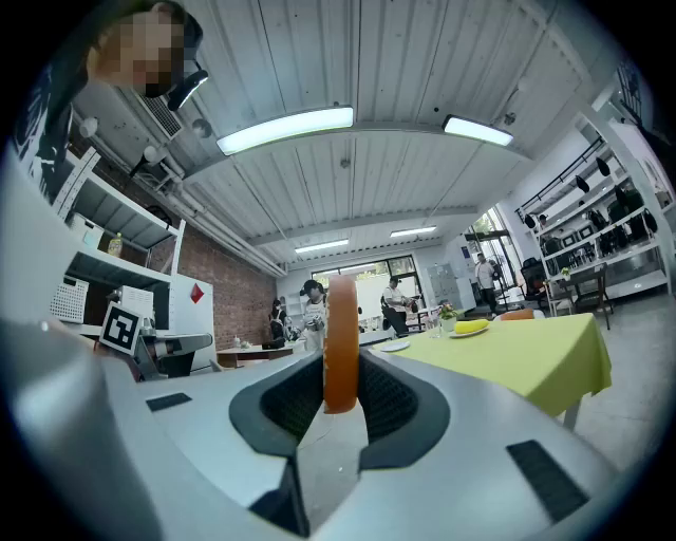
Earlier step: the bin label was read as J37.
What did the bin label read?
It read J37.
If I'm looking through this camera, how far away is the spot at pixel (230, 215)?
About 2.46 metres.
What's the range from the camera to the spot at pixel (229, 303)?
That's 2.59 metres.
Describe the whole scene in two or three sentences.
A fisheye view shows a gripper holding an upright orange object in a bright room with a white ribbed ceiling and long lights. On the right is a table with a yellow-green cloth, with shelves behind it, and on the left are more shelves and a brick wall. Several people are standing in the background.
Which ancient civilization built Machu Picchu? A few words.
The Inca civilization
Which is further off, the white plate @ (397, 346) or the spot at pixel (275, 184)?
It would be the spot at pixel (275, 184).
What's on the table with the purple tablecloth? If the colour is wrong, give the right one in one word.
Yellow-green
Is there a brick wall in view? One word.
Yes
